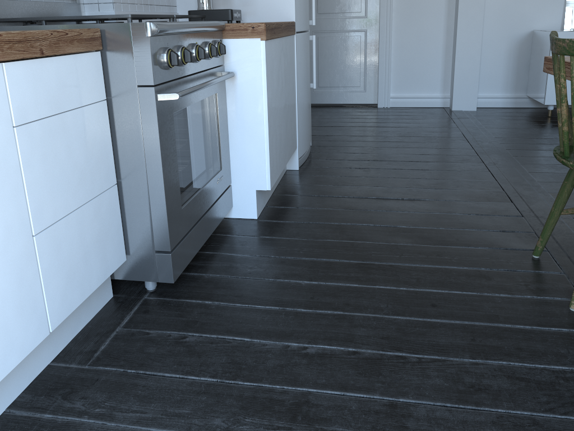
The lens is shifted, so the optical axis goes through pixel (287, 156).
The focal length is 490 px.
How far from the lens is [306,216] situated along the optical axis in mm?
2307

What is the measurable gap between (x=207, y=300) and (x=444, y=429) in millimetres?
825

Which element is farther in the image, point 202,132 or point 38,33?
point 202,132

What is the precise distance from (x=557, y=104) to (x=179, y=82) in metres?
1.24

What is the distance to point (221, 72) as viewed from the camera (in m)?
2.08

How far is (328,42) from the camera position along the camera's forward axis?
5.05 meters

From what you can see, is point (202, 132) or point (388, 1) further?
point (388, 1)

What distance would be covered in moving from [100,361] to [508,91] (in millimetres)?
4533

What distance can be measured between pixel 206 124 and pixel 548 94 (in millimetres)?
3481

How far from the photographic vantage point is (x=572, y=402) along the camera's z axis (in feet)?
3.81

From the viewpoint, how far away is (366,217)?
2.28 metres

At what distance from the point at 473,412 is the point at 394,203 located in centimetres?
134

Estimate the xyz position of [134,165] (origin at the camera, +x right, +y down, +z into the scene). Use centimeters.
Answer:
(-48, 3, 154)

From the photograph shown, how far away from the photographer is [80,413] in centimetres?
117

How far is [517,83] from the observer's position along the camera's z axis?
4787 mm

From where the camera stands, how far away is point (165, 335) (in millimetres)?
1454

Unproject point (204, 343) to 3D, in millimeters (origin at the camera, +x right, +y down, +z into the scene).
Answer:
(-237, 535, 1417)

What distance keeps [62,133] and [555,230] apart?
1922mm

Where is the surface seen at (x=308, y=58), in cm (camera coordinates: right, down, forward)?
(14, -63, 319)

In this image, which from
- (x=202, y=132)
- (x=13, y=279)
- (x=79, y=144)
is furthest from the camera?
(x=202, y=132)

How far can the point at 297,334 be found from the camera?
56.9 inches

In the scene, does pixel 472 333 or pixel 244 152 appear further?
pixel 244 152

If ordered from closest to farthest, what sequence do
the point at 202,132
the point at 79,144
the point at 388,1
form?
the point at 79,144 → the point at 202,132 → the point at 388,1
